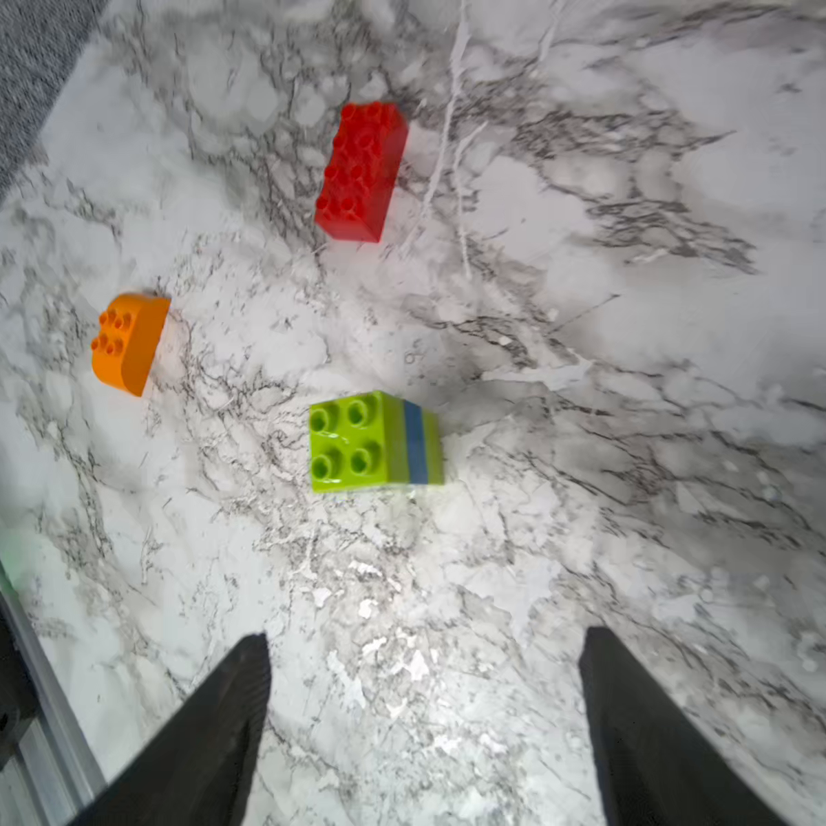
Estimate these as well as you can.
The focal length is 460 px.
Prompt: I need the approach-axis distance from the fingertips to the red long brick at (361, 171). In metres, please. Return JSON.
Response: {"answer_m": 0.198}

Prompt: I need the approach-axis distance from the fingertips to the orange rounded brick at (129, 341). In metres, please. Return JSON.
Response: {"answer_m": 0.215}

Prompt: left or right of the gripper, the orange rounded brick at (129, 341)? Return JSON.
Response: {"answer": "left"}

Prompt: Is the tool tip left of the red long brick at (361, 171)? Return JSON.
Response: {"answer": false}

